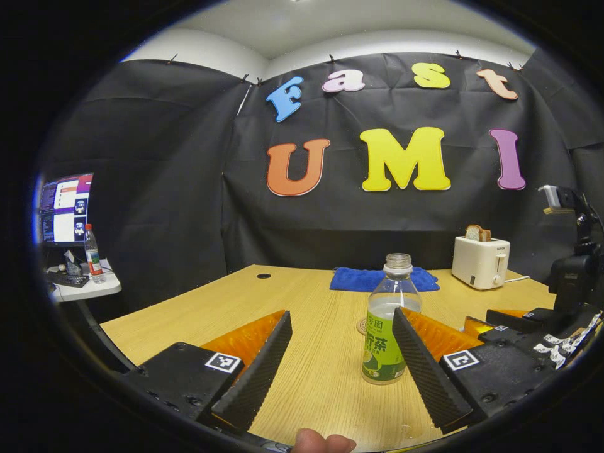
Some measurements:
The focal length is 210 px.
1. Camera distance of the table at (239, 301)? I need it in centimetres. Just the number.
46.7
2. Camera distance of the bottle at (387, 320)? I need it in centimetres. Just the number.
14.9
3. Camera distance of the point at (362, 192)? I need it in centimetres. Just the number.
69.0
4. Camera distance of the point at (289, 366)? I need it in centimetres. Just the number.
22.6
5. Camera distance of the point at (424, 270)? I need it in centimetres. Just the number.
55.6
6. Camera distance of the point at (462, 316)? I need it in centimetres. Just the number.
26.9
